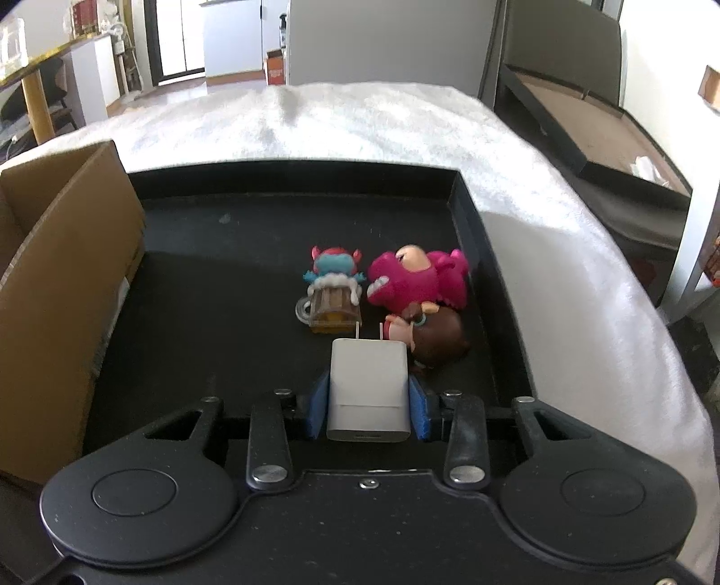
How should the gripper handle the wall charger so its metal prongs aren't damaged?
Grip its plastic sides, avoiding the prongs.

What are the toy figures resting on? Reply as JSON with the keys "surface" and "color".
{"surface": "tray", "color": "black"}

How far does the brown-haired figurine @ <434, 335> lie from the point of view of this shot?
Approximately 14.9 cm

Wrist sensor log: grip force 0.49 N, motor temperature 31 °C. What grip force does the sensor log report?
The reported grip force is 0.49 N.

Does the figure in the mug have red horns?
Yes, it does.

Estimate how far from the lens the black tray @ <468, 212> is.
Approximately 21.2 cm

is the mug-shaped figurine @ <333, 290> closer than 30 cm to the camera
Yes

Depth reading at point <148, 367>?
Approximately 14.7 cm

